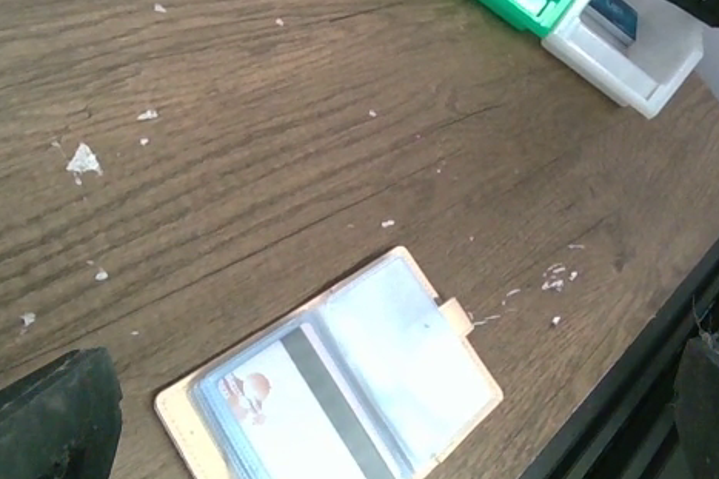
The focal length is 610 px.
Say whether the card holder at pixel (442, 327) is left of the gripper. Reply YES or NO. NO
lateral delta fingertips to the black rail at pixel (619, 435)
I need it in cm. For the black rail at pixel (619, 435): 14.1cm to the right.
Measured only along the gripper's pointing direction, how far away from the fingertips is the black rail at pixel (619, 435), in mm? That'd be 198mm.
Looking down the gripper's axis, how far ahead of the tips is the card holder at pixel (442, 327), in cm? 19.1cm.
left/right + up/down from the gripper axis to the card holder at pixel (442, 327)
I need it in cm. The sideways and vertical offset from the gripper's axis to the card holder at pixel (442, 327) is 2.6cm to the right and 15.0cm down.
